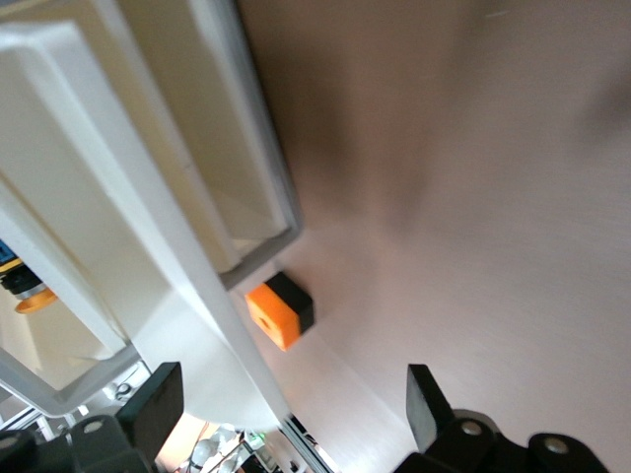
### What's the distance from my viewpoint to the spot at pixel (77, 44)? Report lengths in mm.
About 117 mm from the camera.

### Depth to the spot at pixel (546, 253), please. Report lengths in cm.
Its depth is about 22 cm.

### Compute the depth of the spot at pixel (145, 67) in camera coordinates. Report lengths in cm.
That's 28 cm.

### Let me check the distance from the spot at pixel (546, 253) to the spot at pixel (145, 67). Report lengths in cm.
30 cm

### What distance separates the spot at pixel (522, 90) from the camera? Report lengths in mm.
Looks like 178 mm.

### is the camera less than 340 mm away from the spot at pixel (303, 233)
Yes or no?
No.

